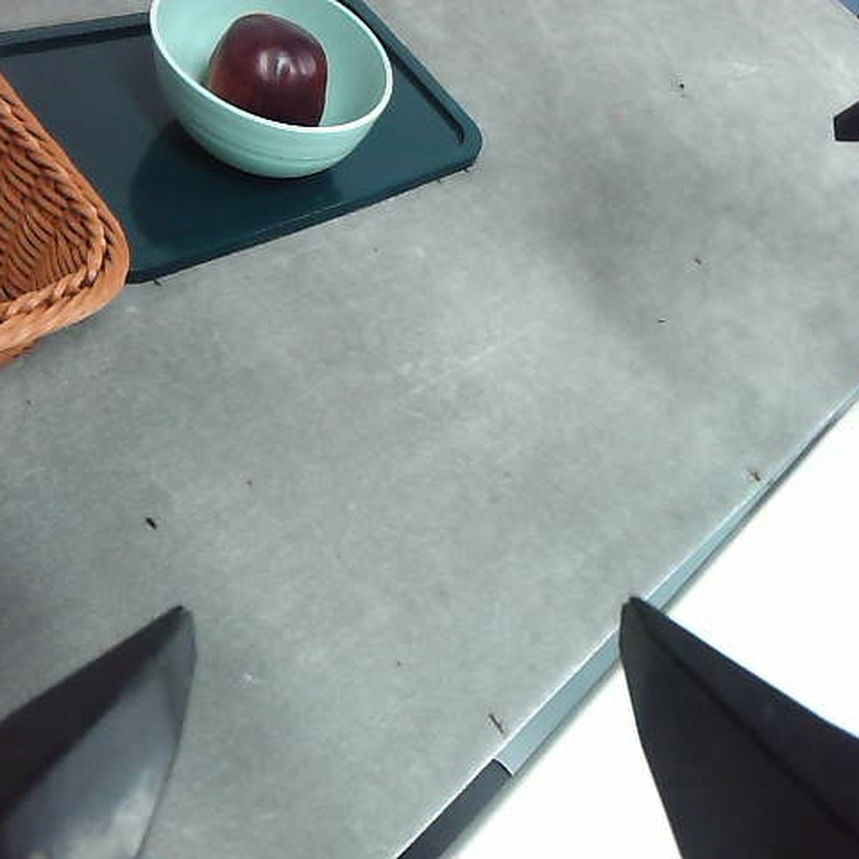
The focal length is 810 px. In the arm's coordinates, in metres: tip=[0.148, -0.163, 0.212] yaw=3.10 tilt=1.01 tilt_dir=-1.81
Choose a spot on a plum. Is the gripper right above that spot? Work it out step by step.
Plum: at (274, 68)
Where the gripper would land: (239, 845)
Gap right in the picture ~ -0.033 m, after correcting for the viewing angle (in raw pixels, the point is right of the landing spot)
Gap up in the picture ~ 0.325 m
Picture right, in the arm's axes = (cos(yaw), sin(yaw)) = (cos(3.10), sin(3.10)) = (-0.999, 0.042)
Picture up, in the arm's axes = (-sin(yaw), cos(yaw)) = (-0.042, -0.999)
Move = gap right * picture right + gap up * picture up = -0.033 * (-0.999, 0.042) + 0.325 * (-0.042, -0.999) = (0.019, -0.326) m
Target = tip + move = (0.148, -0.163) + (0.019, -0.326) = (0.167, -0.489) m
Length of the move = sqrt(0.019**2 + (-0.326)**2) = 0.327 m
Lined up (within 0.02 m)? 0.327 >= 0.02, so no
